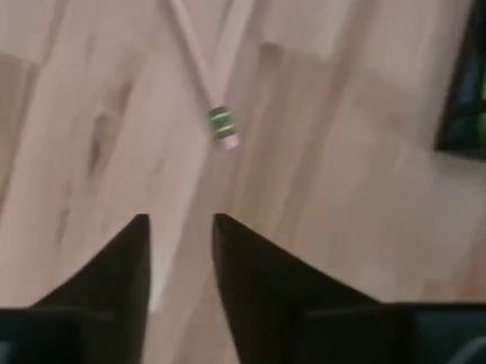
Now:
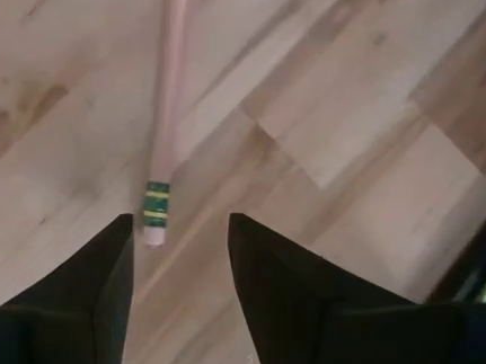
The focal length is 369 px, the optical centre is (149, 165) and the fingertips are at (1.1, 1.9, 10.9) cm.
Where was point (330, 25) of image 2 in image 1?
out of view
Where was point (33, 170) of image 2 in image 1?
[137, 142]
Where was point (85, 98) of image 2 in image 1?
[145, 83]
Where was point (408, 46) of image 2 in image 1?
out of view
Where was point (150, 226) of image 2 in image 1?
[224, 137]
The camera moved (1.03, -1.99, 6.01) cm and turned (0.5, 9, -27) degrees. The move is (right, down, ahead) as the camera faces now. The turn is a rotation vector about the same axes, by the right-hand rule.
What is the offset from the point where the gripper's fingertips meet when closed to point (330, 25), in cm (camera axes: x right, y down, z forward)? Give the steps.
In image 1: out of view, so can't triangulate
Depth ≈ 13.3 cm
Right of the camera = (x - centre x) * depth / focal length = (330 - 149) * 13.3 / 369 = 6.5 cm
Down from the camera = (y - centre y) * depth / focal length = (25 - 165) * 13.3 / 369 = -5.0 cm
Offset = (right, down, depth) - fingertips = (6.5, -5.0, 13.3) - (1.1, 1.9, 10.9) = (5.4, -6.9, 2.4) cm
Between the fingers? no
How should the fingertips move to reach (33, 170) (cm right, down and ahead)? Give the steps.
In image 1: (137, 142)
Lens distortion: small
With the camera's turn undone = (137, 142) rotated by (-0.5, -9, 27) degrees = (92, 128)
Shift in x = 92 - 33 = 59 px
Pixels from centre = 92 - 149 = -57 px
Depth = (focal length * move right - pixels from centre * move ahead) / shift = (369 * 1.03 - (-57) * 6.01) / 59 = (380.07 - (-342.57)) / 59 = 722.64 / 59 = 12.2 cm
Right of the camera = (x - centre x) * depth / focal length = (33 - 149) * 12.2 / 369 = -3.8 cm
Down from the camera = (y - centre y) * depth / focal length = (170 - 165) * 12.2 / 369 = 0.2 cm
Offset = (right, down, depth) - fingertips = (-3.8, 0.2, 12.2) - (1.1, 1.9, 10.9) = (-4.9, -1.7, 1.3) cm
Between the fingers? no
